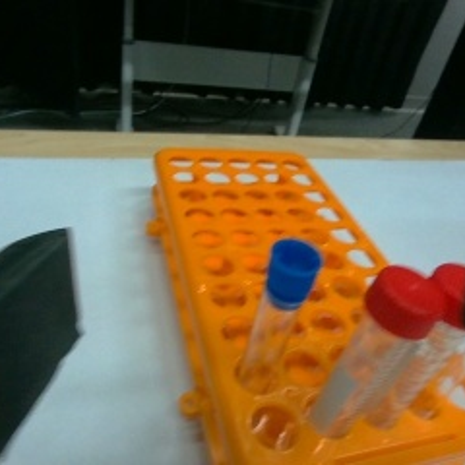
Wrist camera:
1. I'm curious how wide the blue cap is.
1.4 cm
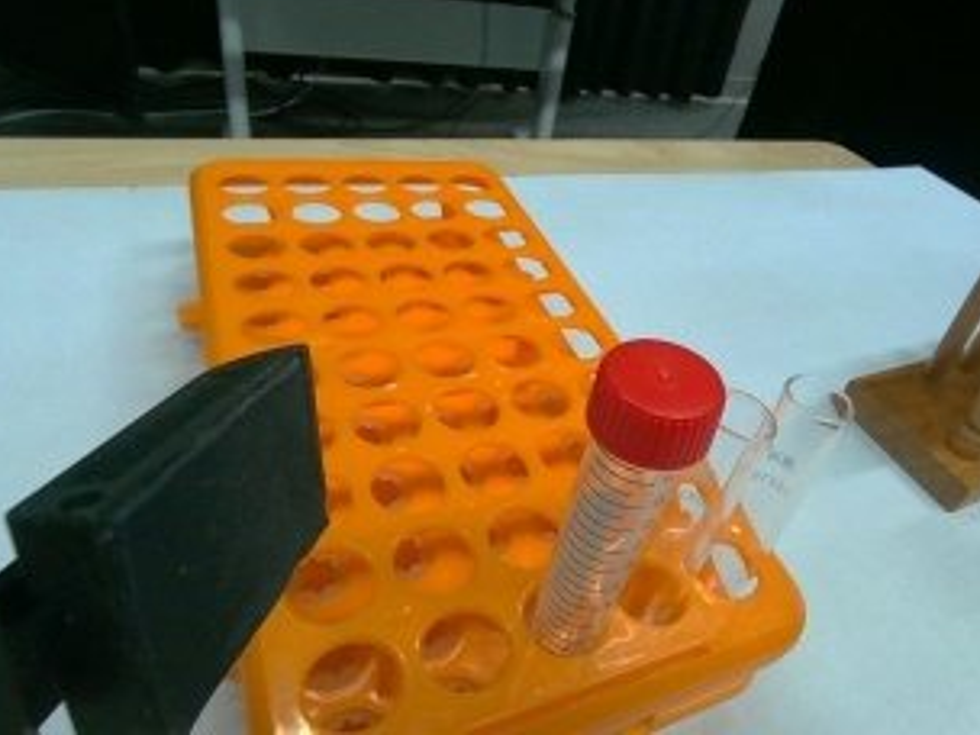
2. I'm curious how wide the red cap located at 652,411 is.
1.9 cm
